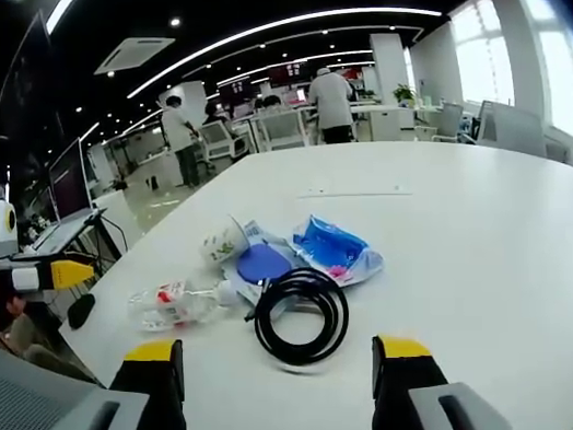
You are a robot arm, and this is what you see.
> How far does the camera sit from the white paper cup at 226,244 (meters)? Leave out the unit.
0.38
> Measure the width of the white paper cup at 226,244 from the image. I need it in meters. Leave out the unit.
0.05
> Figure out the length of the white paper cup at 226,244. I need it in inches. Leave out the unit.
3
